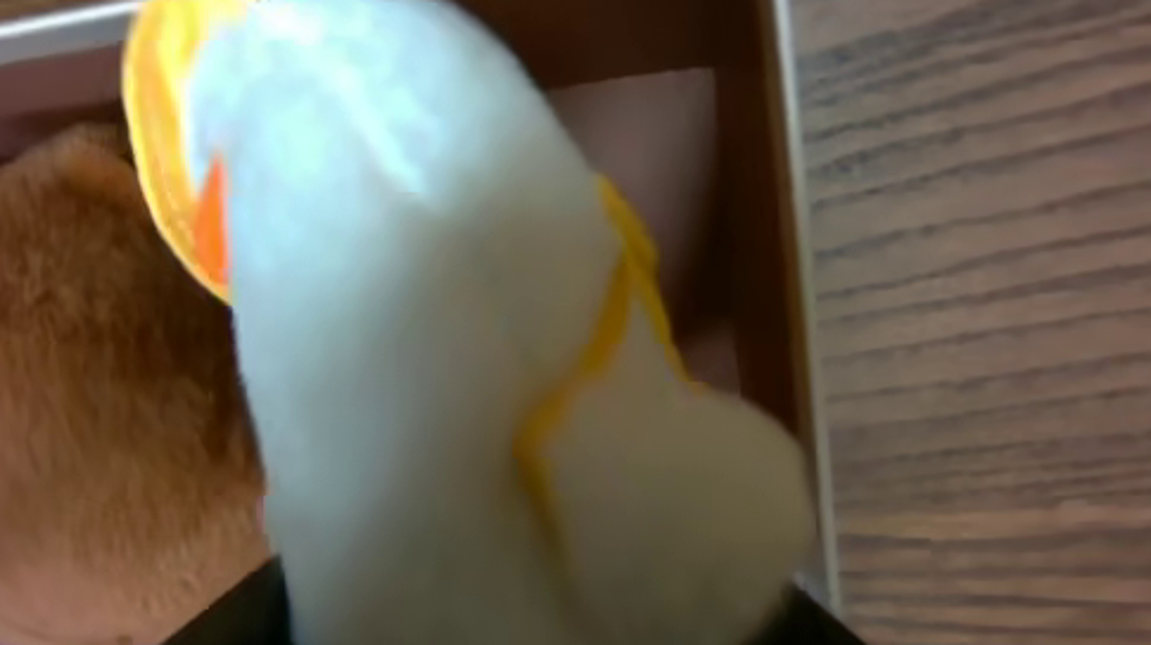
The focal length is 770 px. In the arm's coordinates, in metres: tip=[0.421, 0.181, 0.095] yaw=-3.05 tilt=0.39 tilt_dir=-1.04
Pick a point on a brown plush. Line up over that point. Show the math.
Brown plush: at (51, 435)
Where the gripper would land: (504, 594)
Offset right in the image ≈ -0.083 m
Offset up in the image ≈ 0.011 m
Image right, in the arm's axes = (cos(yaw), sin(yaw)) = (cos(-3.05), sin(-3.05)) = (-0.996, -0.091)
Image up, in the arm's axes = (-sin(yaw), cos(yaw)) = (0.091, -0.996)
Move = offset right * image right + offset up * image up = -0.083 * (-0.996, -0.091) + 0.011 * (0.091, -0.996) = (0.084, -0.003) m
New position = tip + move = (0.421, 0.181) + (0.084, -0.003) = (0.505, 0.178) m
Length of the move = sqrt(0.084^2 + (-0.003)^2) = 0.084 m
Already lined up (within 0.02 m)? 0.084 >= 0.02, so no
